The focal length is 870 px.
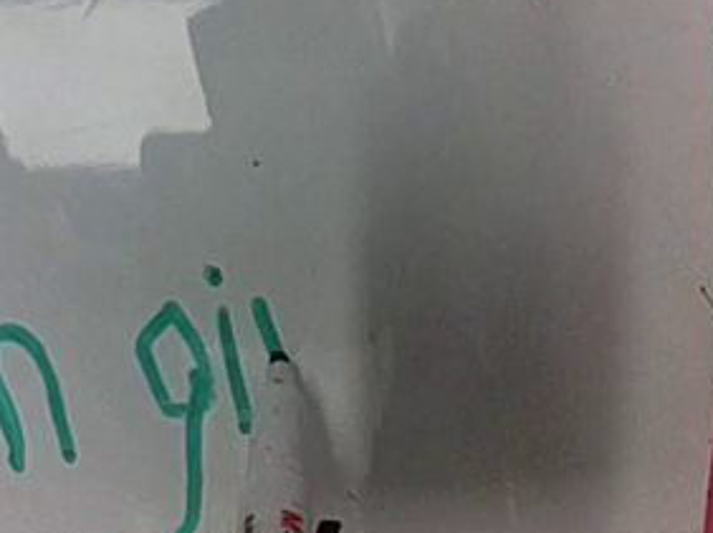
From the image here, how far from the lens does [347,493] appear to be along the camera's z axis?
162 millimetres

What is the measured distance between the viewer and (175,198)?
141 millimetres

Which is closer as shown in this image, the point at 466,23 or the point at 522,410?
the point at 466,23

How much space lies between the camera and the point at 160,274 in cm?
14.5

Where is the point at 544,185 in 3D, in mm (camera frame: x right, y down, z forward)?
(32, -13, 144)

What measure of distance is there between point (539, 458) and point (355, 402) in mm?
38

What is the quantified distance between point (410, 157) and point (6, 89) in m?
0.07

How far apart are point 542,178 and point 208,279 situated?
59 millimetres

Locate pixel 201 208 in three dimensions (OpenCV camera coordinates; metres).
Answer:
(-0.026, -0.009, 0.142)

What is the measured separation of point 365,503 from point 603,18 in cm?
9.7

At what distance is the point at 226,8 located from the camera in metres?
0.13

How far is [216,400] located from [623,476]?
8.0 cm

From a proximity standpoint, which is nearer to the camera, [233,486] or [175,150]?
[175,150]

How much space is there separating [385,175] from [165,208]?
0.04m

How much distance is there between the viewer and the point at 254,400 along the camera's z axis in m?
0.15

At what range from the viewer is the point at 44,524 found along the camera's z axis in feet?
0.53

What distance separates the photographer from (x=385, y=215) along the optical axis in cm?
14.4

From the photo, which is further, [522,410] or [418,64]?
[522,410]

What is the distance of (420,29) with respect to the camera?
5.26 inches

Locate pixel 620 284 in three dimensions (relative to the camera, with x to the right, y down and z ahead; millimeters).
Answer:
(47, 4, 151)

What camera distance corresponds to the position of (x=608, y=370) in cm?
15.6
